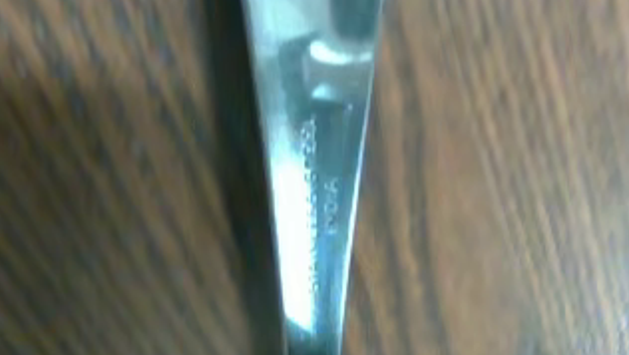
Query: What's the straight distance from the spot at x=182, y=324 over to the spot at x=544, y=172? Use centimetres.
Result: 5 centimetres.
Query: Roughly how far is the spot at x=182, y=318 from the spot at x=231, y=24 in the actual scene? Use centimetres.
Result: 4 centimetres.
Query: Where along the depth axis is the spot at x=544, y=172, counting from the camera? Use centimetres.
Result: 8 centimetres.
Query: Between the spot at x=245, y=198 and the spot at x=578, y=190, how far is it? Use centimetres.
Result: 4 centimetres.
